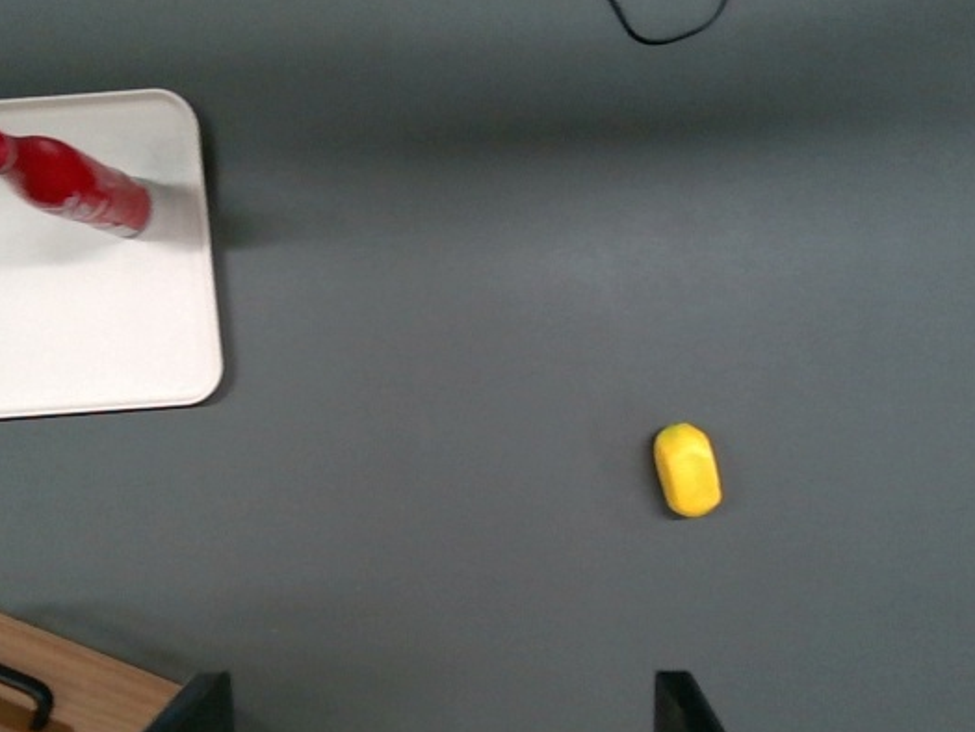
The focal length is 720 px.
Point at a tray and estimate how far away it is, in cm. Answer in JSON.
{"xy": [15, 309], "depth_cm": 61.8}
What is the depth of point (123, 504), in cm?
63.6
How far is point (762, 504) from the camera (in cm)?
64.1
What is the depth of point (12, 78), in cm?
59.9
